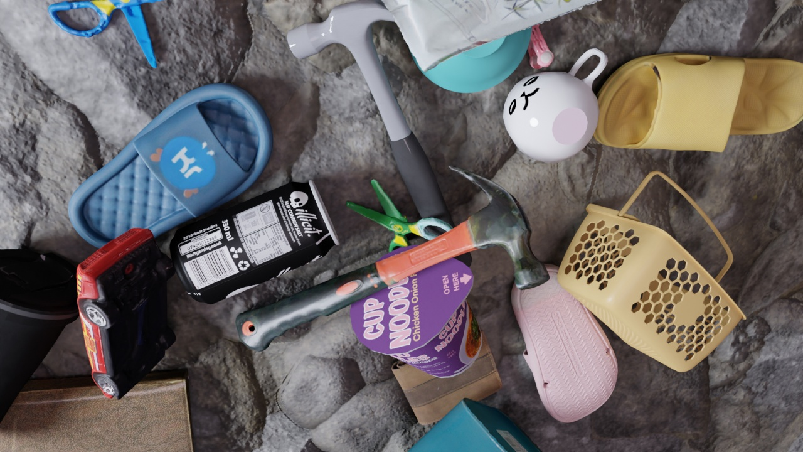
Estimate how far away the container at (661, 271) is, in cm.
65.0
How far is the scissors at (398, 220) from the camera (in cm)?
60.5
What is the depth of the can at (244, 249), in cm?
56.3
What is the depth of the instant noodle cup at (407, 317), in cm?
62.0
